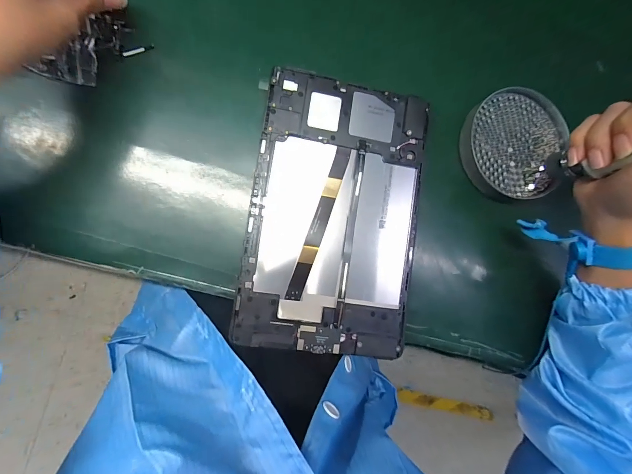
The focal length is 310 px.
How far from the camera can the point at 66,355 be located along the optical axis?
3.090 feet

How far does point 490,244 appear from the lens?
13.91 inches

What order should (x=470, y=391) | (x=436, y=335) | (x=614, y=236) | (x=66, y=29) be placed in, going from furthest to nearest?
(x=470, y=391) > (x=436, y=335) > (x=614, y=236) > (x=66, y=29)

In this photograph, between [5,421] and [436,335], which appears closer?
[436,335]

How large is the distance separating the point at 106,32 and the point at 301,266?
0.261 meters

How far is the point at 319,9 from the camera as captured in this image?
318 millimetres

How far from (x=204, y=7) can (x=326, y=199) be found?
223mm

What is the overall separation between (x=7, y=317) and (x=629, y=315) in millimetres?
1318

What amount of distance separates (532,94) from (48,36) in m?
0.419

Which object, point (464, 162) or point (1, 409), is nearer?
point (464, 162)

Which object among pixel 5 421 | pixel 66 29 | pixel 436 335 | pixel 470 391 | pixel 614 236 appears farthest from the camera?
pixel 470 391

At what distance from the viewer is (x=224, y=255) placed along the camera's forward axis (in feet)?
0.948

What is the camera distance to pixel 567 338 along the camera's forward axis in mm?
300

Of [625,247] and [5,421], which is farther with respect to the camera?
[5,421]

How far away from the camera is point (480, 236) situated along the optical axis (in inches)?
13.78

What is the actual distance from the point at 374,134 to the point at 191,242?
19.4cm

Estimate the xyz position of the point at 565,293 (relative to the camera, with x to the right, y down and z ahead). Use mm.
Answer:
(234, 52, 296)

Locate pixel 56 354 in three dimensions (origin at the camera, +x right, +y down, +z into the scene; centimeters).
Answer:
(-77.3, 34.8, 93.9)

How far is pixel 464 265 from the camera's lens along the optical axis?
13.63 inches

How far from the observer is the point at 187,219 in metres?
0.286

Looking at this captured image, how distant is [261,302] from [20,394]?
3.652 feet

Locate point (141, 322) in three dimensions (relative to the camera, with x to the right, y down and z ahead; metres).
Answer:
(-0.246, 0.120, 0.443)

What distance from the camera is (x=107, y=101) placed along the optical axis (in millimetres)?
276
